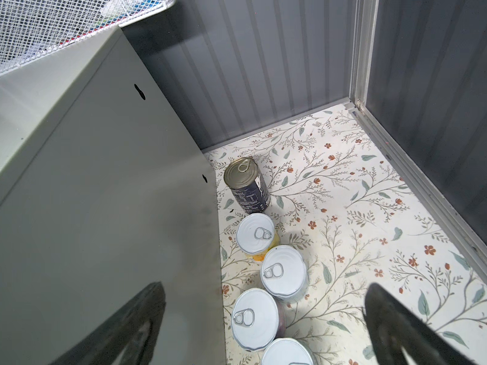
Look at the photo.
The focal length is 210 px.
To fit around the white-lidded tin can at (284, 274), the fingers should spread 8 centimetres.
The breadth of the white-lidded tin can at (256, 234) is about 7 centimetres.
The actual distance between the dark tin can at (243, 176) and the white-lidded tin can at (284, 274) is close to 18 centimetres.
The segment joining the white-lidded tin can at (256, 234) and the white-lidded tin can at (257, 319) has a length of 13 centimetres.
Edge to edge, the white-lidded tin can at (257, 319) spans 8 centimetres.
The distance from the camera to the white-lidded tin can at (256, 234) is 38 centimetres.
